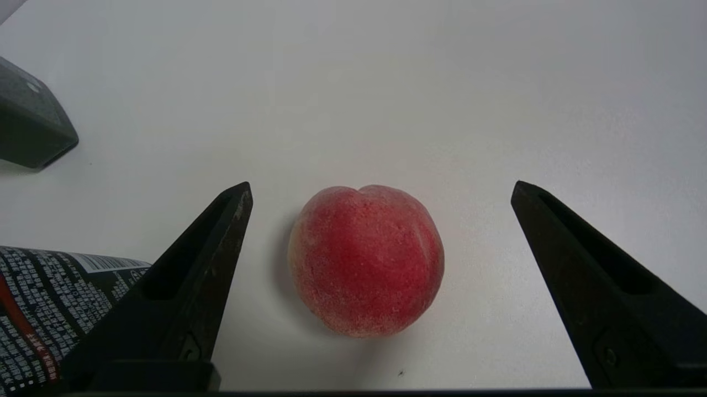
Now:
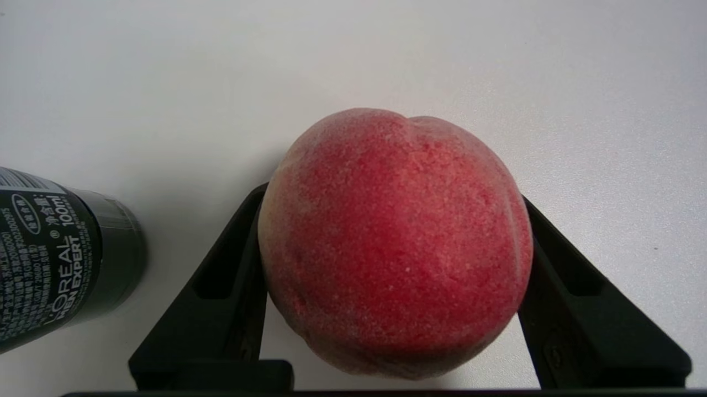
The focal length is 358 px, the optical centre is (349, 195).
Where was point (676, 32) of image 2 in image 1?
[522, 84]
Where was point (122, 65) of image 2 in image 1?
[166, 179]
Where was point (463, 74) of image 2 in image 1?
[386, 140]
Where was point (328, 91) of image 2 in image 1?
[300, 169]
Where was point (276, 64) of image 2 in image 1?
[263, 159]
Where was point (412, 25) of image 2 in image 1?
[347, 115]
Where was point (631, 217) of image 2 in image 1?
hidden
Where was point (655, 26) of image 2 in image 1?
[508, 82]
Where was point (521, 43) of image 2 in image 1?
[421, 112]
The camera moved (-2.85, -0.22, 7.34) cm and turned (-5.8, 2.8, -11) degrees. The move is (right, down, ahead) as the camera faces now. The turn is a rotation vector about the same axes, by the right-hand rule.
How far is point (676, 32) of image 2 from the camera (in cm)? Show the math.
Same point in image 1: (522, 84)
Lens distortion: small
With the camera's turn undone = (522, 84) rotated by (5.8, -2.8, 11) degrees = (528, 81)
Parallax in x = 528 − 676 = -148 px
Pixels from centre = 528 − 349 = 179 px
Depth = (focal length × move right − pixels from centre × move ahead) ÷ parallax = (358 × (-2.85) − 179 × 7.34) ÷ (-148) = (-1020.3 − 1313.86) ÷ (-148) = -2334.16 ÷ (-148) = 15.8 cm
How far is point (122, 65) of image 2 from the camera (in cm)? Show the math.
Same point in image 1: (166, 179)
Lens distortion: small
With the camera's turn undone = (166, 179) rotated by (5.8, -2.8, 11) degrees = (151, 104)
Parallax in y = 104 − 65 = 39 px
Pixels from centre = 104 − 195 = -91 px
Depth = (focal length × move down − pixels from centre × move ahead) ÷ parallax = (358 × (-0.22) − (-91) × 7.34) ÷ 39 = (-78.76 − (-667.94)) ÷ 39 = 589.18 ÷ 39 = 15.1 cm
